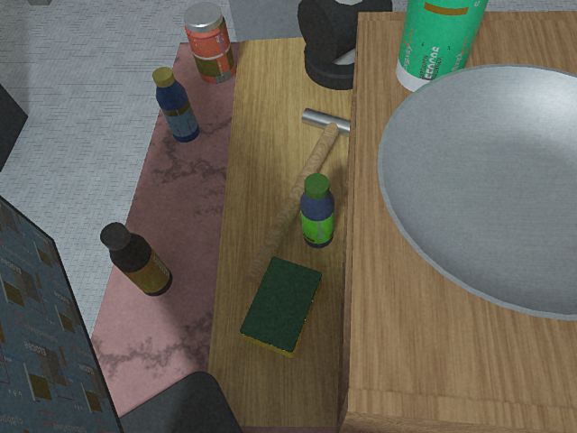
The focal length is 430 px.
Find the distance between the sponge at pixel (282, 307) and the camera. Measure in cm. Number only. 53.9
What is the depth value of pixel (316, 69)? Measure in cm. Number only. 75.2
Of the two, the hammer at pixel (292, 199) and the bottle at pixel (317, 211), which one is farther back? hammer
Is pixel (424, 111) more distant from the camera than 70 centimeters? No
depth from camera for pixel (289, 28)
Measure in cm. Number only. 180.9
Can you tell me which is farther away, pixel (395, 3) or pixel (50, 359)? pixel (395, 3)
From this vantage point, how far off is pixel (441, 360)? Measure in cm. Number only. 24.2
